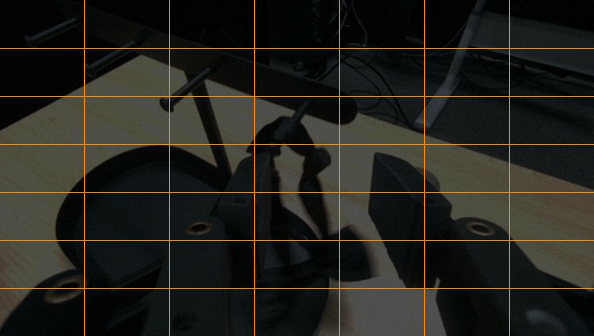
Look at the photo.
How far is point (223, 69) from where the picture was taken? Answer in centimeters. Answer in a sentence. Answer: In camera coordinates, point (223, 69) has a depth of 18.2 cm.
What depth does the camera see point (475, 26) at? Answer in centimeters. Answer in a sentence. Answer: Along the camera's viewing axis, point (475, 26) is 129.8 cm out.
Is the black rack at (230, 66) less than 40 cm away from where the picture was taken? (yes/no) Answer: yes
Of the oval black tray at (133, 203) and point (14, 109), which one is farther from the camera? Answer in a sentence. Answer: Checking point (14, 109) against the oval black tray at (133, 203), the farther from the camera turns out to be point (14, 109).
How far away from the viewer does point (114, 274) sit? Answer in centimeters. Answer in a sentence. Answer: In this image, the depth of point (114, 274) is roughly 28.7 cm.
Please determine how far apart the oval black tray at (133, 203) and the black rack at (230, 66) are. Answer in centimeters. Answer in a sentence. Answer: The segment joining the oval black tray at (133, 203) and the black rack at (230, 66) has a length of 24.2 cm.
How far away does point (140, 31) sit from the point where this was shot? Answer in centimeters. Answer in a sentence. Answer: The camera is separated from point (140, 31) by 19.9 cm.
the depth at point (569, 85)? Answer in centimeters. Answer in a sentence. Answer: The camera sees point (569, 85) at a depth of 156.4 cm.
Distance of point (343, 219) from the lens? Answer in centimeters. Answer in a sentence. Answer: The range from the camera to point (343, 219) is 32.0 cm.
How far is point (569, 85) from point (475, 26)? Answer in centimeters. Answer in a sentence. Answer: Going straight from point (569, 85) to point (475, 26) covers 71.9 cm.
